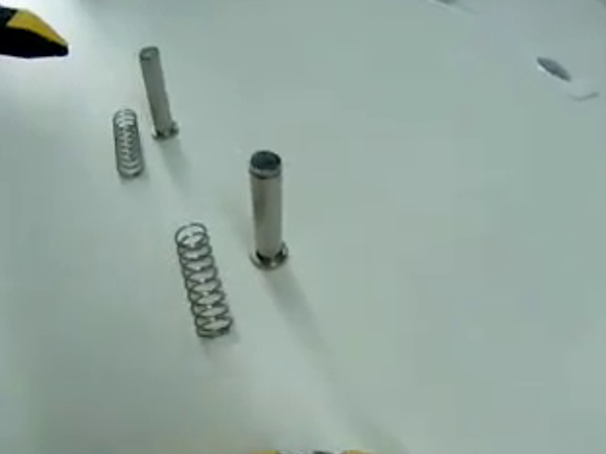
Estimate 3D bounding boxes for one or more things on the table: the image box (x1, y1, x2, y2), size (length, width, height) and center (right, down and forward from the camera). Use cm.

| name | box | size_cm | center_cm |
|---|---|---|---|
| silver metal pin | [249, 150, 288, 269] | [1.3, 1.0, 5.9] | [-1.4, -0.4, 16.7] |

